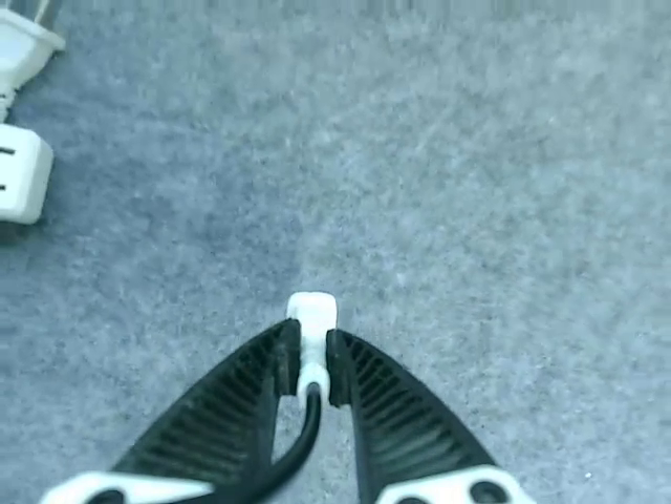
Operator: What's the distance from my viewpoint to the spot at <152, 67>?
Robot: 170 millimeters
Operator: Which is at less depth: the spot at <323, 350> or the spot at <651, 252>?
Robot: the spot at <323, 350>
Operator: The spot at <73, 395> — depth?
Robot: 175 millimeters
